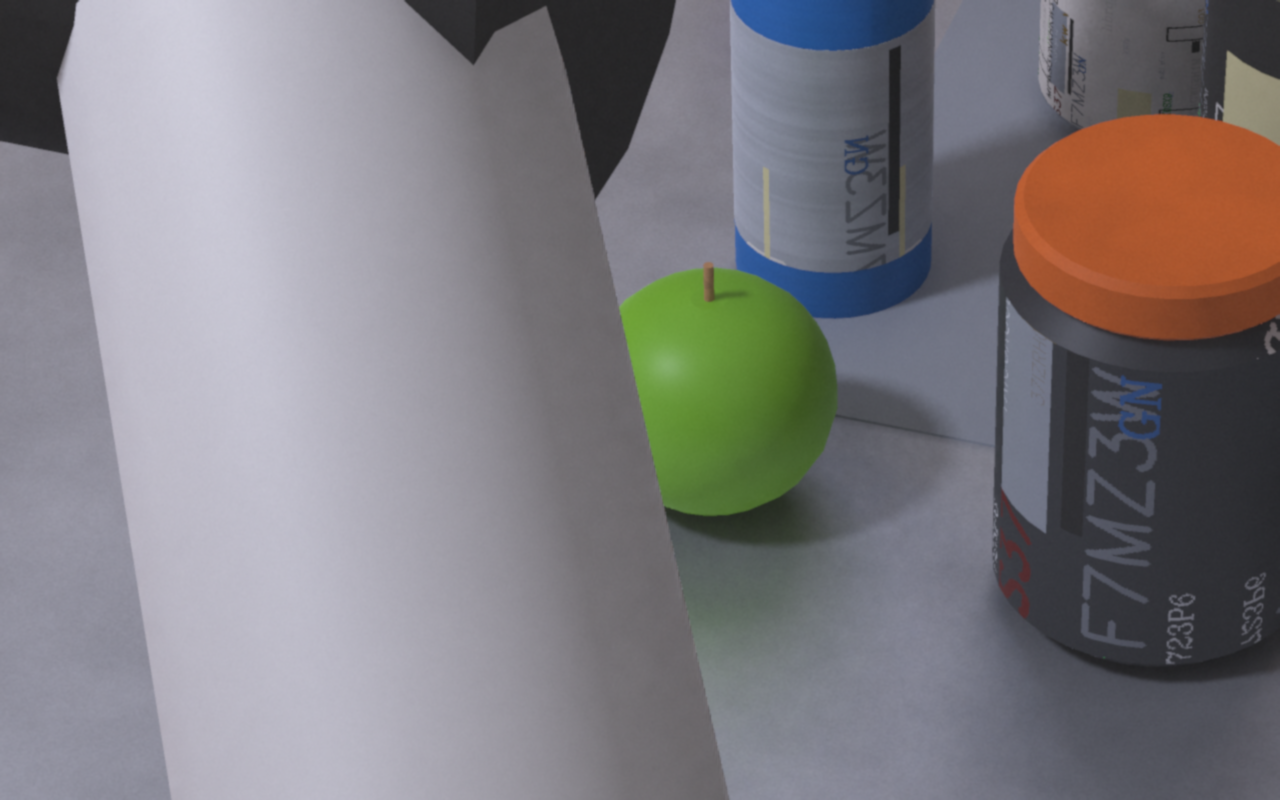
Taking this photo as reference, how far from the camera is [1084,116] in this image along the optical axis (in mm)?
1222

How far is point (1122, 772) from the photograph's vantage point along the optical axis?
3.395 feet

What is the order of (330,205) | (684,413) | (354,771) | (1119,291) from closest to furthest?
(354,771) → (330,205) → (1119,291) → (684,413)

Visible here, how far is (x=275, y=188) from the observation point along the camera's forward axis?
569mm

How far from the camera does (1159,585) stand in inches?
40.86

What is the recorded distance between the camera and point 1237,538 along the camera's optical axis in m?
1.03

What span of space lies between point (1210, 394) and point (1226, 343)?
0.01 metres

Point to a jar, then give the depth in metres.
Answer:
[1142, 392], 1.004 metres

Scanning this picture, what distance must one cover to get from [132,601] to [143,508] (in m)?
0.53

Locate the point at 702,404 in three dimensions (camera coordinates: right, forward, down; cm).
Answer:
(1.5, 107.3, 0.1)

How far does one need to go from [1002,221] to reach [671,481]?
16.2 cm

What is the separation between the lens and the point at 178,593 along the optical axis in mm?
557

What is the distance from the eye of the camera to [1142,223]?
100.9 centimetres

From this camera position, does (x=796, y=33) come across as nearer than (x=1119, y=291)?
No

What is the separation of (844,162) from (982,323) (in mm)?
61

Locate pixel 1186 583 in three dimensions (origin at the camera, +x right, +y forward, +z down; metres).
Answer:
(0.126, 1.038, 0.042)

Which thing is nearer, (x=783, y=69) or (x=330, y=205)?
(x=330, y=205)

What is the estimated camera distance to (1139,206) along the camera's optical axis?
101.4 cm
